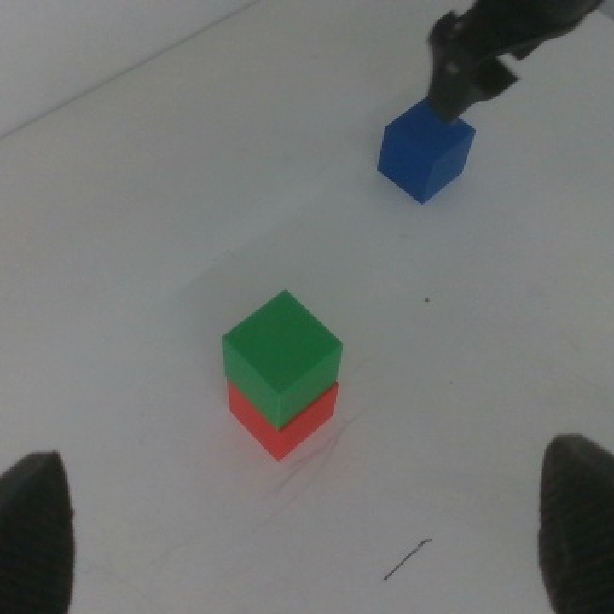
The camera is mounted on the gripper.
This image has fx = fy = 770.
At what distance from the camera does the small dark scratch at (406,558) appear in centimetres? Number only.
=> 48.3
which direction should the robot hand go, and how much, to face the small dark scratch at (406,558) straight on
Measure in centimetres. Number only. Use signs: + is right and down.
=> [7.1, 25.4]
